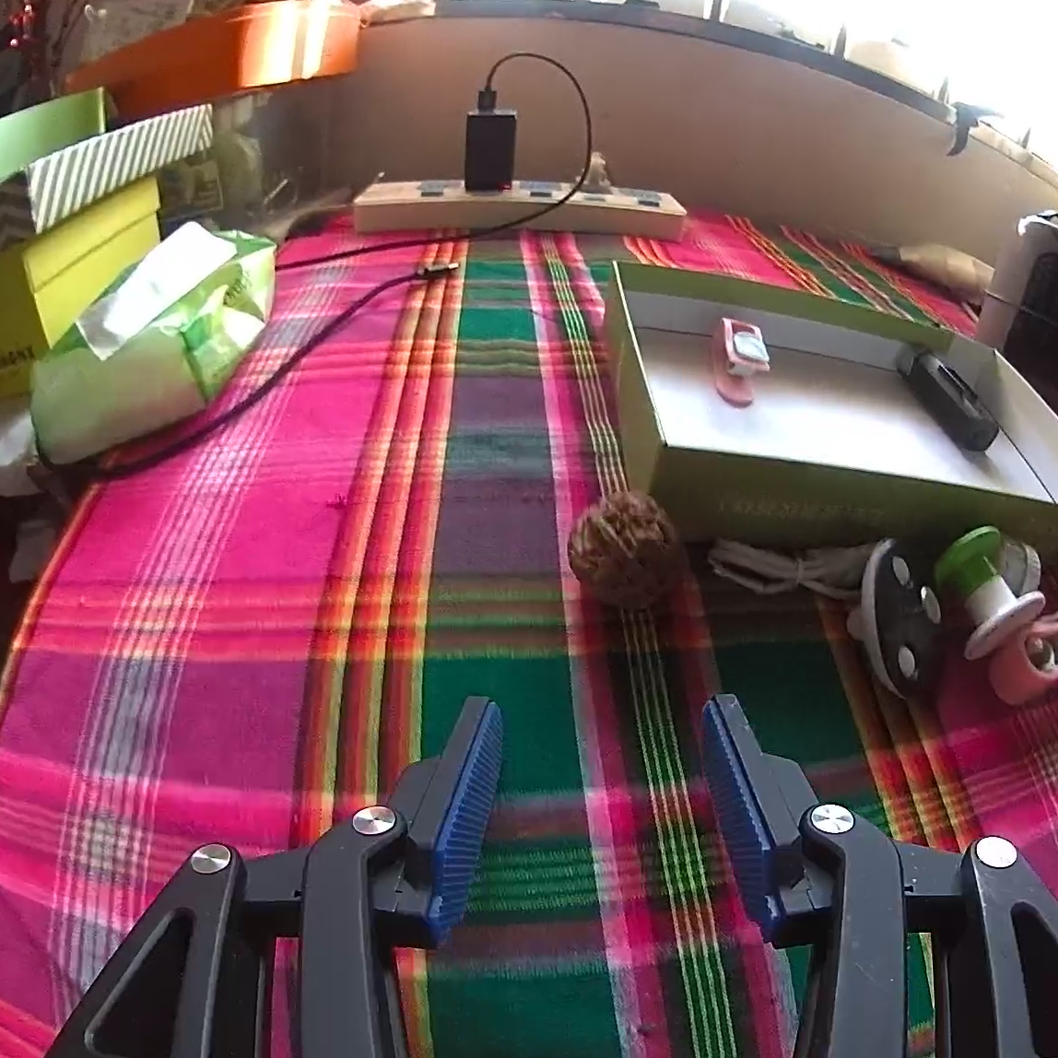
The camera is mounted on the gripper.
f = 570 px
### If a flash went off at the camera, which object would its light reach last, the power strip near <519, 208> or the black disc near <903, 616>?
the power strip

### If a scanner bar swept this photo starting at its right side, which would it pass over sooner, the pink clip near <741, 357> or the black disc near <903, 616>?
the black disc

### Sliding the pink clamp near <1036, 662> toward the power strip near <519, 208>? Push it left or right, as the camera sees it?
left

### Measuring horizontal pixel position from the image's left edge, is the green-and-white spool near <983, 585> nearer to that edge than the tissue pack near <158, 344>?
no

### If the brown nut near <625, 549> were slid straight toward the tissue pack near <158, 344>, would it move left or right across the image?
left

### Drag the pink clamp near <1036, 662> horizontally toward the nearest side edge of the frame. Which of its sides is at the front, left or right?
right

